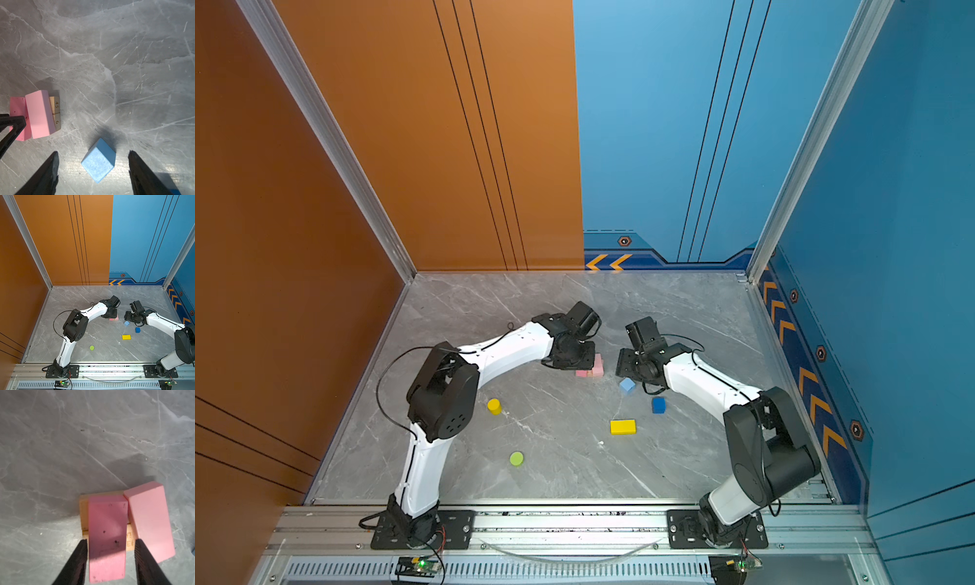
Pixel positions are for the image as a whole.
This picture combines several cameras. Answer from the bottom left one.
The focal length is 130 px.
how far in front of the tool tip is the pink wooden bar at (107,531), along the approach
0.006 m.
